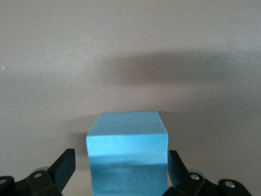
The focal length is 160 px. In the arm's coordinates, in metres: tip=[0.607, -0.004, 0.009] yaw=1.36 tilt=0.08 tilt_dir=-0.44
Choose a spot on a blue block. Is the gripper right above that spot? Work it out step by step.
Blue block: at (127, 157)
Spot straight below the gripper: (121, 159)
Error right in the picture ≈ 0.009 m
Error up in the picture ≈ 0.031 m
Picture right, in the arm's axes = (cos(yaw), sin(yaw)) = (cos(1.36), sin(1.36)) = (0.209, 0.978)
Picture up, in the arm's axes = (-sin(yaw), cos(yaw)) = (-0.978, 0.209)
Move = error right · picture right + error up · picture up = 0.009 · (0.209, 0.978) + 0.031 · (-0.978, 0.209) = (-0.028, 0.015) m
Target = tip + move = (0.607, -0.004) + (-0.028, 0.015) = (0.579, 0.011) m
Length of the move = √((-0.028)² + 0.015²) = 0.032 m
Lined up (within 0.02 m)? 0.032 ≥ 0.02, so no
